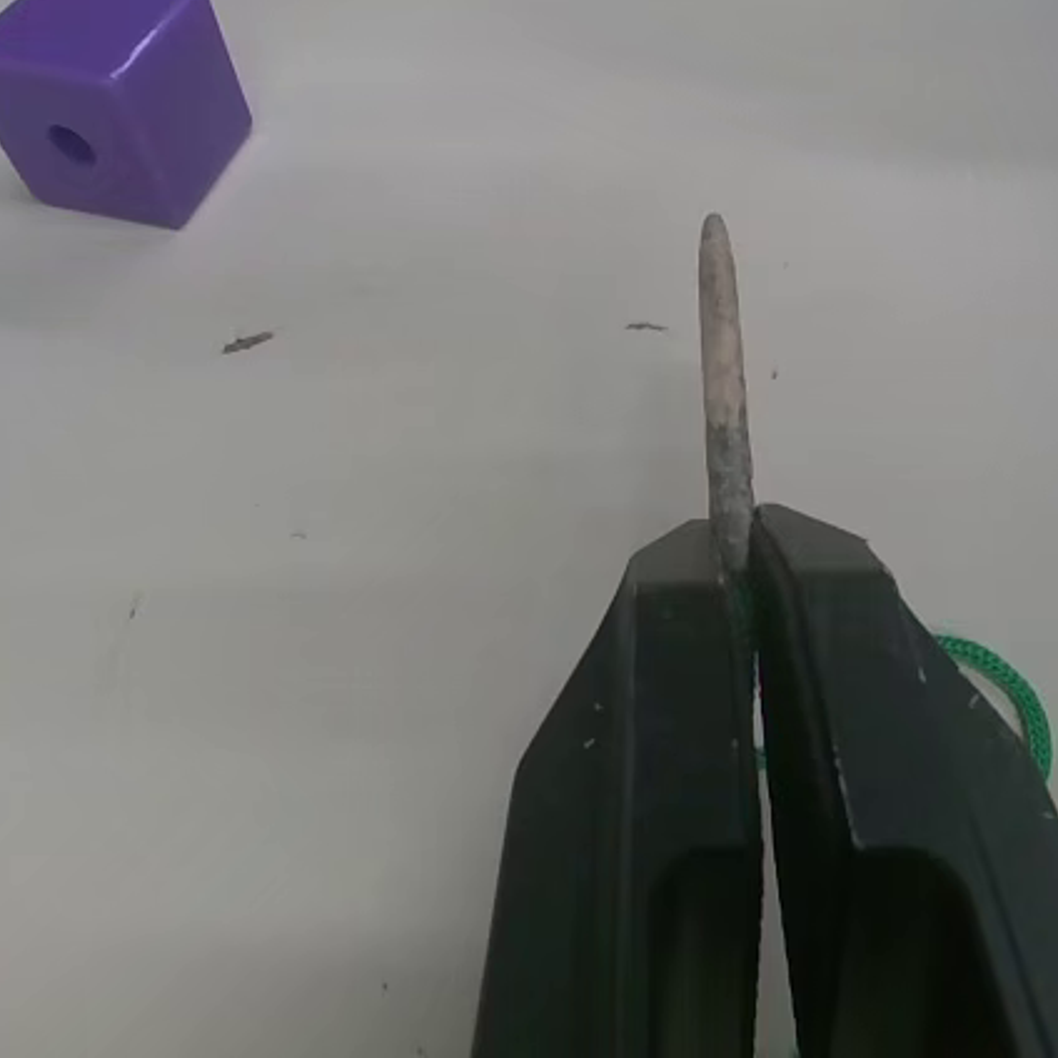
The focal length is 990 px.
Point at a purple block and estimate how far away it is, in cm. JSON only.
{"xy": [103, 83], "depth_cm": 14.8}
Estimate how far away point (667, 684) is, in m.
0.067
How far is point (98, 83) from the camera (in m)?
0.148
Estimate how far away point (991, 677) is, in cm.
12.2
